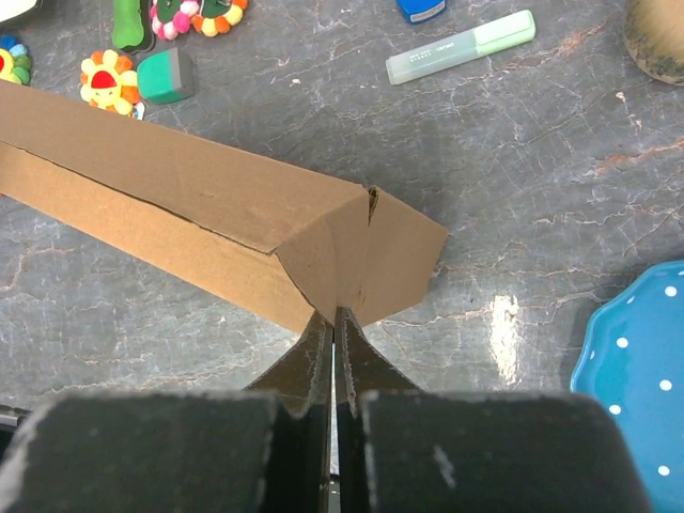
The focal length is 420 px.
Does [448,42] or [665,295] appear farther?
[448,42]

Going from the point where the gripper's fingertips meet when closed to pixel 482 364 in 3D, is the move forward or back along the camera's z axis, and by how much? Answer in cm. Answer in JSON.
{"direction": "forward", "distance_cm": 18.4}

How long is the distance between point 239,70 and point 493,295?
12.34 inches

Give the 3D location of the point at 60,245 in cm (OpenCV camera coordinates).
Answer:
(-30.9, -1.4, 45.6)

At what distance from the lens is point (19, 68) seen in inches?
18.49

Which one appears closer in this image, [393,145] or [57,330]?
[393,145]

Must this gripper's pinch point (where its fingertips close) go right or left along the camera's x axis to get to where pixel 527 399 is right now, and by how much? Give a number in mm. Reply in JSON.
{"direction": "right", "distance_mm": 17}

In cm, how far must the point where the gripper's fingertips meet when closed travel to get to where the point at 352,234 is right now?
3.0

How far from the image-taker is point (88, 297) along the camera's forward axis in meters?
0.44

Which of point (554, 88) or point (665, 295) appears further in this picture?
point (554, 88)

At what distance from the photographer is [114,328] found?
1.419 feet

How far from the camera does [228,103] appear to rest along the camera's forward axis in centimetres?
40.5

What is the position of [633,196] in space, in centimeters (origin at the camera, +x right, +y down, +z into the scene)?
(21.9, -4.6, 30.9)

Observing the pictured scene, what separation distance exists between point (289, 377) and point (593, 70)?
13.96 inches

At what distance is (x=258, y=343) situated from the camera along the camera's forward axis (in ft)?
1.27

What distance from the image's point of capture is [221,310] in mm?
399

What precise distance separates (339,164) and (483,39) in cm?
15.2

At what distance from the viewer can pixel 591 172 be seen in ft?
1.04

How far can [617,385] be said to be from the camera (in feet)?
0.98

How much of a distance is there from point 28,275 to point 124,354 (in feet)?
0.52

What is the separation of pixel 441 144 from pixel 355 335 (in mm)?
274

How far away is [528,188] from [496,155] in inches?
1.45

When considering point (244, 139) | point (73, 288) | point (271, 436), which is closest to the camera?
point (271, 436)

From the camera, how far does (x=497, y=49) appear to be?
0.33 meters

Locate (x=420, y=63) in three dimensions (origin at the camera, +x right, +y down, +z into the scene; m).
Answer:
(0.066, -0.160, 0.342)

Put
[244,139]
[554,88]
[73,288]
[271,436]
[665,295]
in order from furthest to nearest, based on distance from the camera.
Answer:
[73,288]
[244,139]
[554,88]
[665,295]
[271,436]

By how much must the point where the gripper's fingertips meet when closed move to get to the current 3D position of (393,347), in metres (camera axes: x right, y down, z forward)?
(0.047, 0.055, 0.204)
